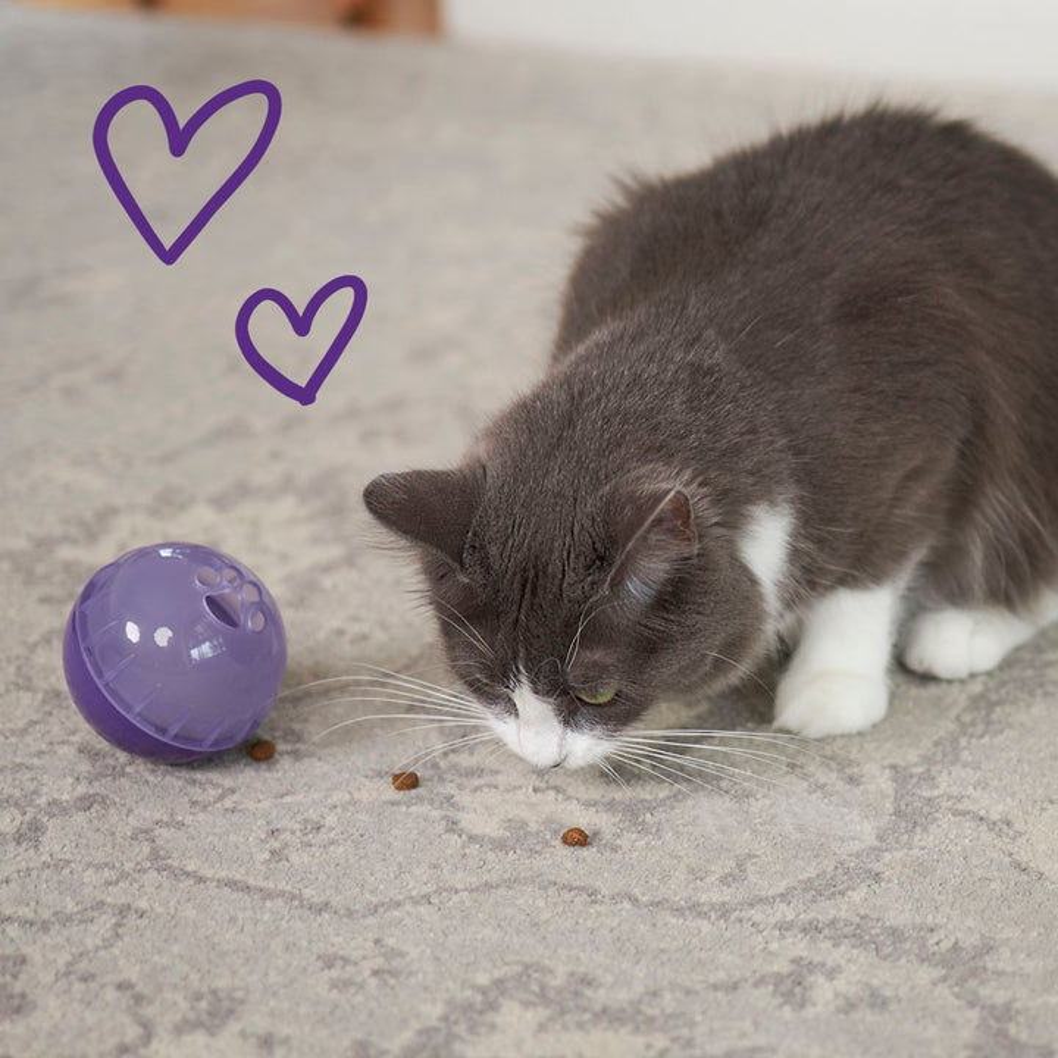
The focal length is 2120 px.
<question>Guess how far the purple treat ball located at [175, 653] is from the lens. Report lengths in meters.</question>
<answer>Estimated at 0.711 m.</answer>
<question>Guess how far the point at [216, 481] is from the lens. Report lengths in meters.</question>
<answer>Estimated at 0.940 m.</answer>
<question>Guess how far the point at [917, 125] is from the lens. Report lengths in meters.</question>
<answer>Estimated at 0.821 m.</answer>
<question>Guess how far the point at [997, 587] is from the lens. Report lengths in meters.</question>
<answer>Estimated at 0.800 m.</answer>
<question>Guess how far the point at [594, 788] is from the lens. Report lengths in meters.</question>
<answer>Estimated at 0.740 m.</answer>
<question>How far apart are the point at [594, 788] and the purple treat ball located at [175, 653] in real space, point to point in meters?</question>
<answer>roughly 0.152 m</answer>
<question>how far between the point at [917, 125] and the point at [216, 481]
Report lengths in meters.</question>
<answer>I'd say 0.340 m.</answer>
